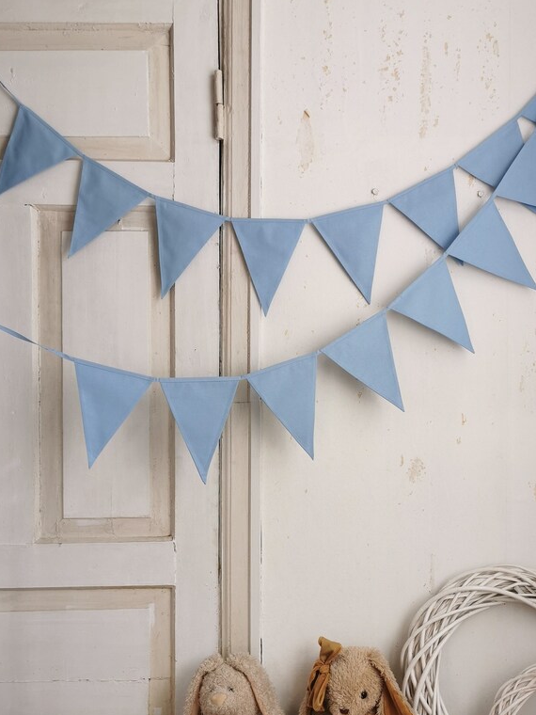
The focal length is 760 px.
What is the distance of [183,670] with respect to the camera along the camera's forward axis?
174cm

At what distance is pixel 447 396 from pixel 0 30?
1.34 m

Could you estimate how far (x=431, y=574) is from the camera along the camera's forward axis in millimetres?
1759

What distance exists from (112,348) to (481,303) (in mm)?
874

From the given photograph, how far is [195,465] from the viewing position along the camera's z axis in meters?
1.72

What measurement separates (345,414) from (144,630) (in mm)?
692

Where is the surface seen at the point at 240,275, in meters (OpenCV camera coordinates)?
(-0.06, -0.19, 1.78)

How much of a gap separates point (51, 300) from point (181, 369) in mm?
344

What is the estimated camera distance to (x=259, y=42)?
1.79 metres

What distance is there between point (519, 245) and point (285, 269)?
1.84 ft

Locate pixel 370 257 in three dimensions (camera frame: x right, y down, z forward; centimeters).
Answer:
(24, -23, 176)

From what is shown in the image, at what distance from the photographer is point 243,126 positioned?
5.89 feet

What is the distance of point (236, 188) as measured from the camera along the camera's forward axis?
1.79 m

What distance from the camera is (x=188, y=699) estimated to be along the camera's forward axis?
1626 mm

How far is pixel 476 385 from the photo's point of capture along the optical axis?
1778 millimetres

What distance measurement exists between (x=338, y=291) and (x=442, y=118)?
0.47 meters

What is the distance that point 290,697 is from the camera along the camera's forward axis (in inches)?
68.4

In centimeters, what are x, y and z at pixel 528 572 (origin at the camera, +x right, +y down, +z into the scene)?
(61, 50, 171)
